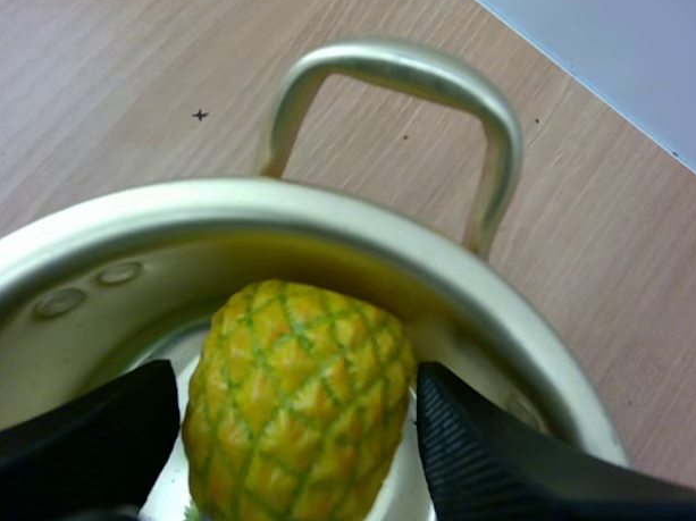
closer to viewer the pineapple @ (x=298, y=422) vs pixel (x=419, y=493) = pineapple @ (x=298, y=422)
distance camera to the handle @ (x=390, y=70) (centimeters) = 8.2
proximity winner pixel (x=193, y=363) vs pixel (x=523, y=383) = pixel (x=523, y=383)
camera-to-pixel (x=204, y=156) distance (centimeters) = 16.8
